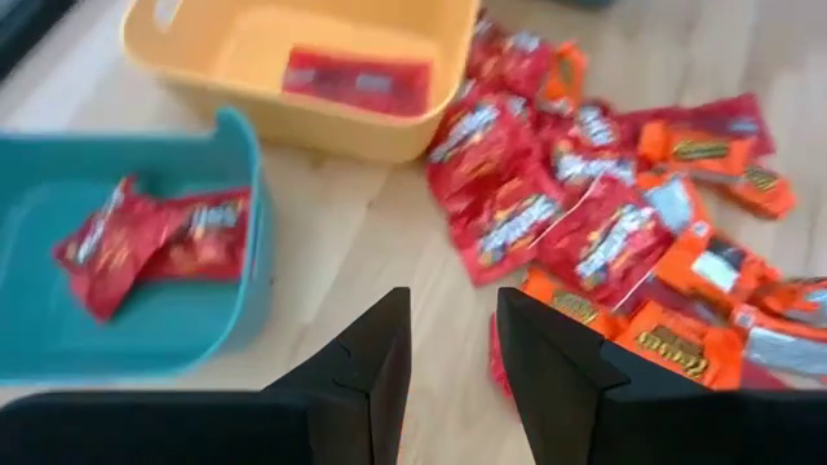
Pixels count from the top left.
between the teal bin at (182, 318) and the yellow bin at (213, 44), the one farther from the fingertips is the yellow bin.
Relative to the red candy packet at (105, 253), the yellow bin at (213, 44) is, in the camera's directions, 1.5 inches to the right, 6.3 inches up and 2.5 inches forward.
